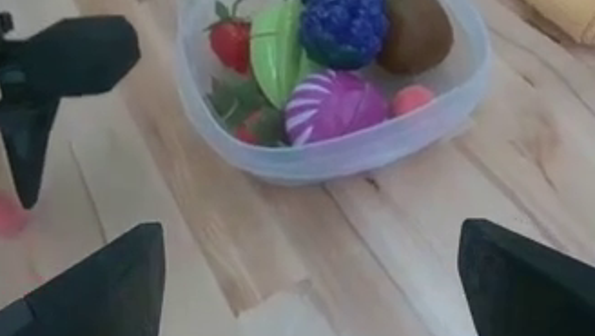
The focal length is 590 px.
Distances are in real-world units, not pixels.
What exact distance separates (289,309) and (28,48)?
18.0 cm

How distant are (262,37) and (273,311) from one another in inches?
6.29

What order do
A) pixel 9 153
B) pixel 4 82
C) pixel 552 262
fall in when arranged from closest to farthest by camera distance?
1. pixel 552 262
2. pixel 4 82
3. pixel 9 153

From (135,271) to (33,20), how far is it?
17.05 inches

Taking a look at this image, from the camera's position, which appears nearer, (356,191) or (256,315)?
(256,315)

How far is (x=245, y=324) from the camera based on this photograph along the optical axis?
0.301 m

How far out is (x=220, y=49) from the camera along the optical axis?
1.184ft

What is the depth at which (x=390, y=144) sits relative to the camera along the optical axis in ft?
0.995

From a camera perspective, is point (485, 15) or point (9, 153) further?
point (485, 15)

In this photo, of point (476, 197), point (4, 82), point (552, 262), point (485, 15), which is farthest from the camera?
point (485, 15)

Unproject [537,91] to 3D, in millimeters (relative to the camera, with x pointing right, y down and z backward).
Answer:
(142, -46, -359)

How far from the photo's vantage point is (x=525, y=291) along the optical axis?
0.087 metres

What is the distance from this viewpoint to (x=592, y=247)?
0.996 ft

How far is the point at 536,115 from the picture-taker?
0.350 m

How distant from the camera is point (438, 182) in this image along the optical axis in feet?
1.093

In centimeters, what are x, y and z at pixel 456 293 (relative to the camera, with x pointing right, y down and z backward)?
(7.7, 6.1, -29.8)

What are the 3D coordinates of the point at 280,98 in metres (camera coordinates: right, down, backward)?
(-0.010, -0.040, -0.337)

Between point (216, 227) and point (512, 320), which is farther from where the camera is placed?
point (216, 227)

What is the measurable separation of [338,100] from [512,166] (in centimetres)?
10.7

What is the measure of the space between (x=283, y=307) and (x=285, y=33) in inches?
6.09

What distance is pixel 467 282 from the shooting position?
0.107 meters

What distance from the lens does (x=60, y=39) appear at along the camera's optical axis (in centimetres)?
26.3

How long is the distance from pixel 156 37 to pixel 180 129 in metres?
0.092
